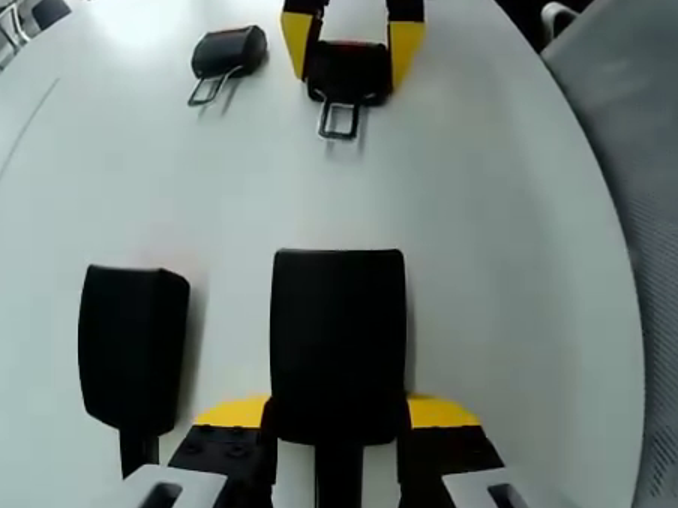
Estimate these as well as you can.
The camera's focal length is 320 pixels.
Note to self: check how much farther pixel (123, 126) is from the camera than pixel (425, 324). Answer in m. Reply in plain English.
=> 0.050 m.
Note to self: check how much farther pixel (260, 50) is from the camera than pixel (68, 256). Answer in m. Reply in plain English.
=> 0.048 m.
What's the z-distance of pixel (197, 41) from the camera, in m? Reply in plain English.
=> Pixel (197, 41) sits about 0.220 m away.
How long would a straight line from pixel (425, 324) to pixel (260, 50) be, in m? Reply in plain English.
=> 0.213 m
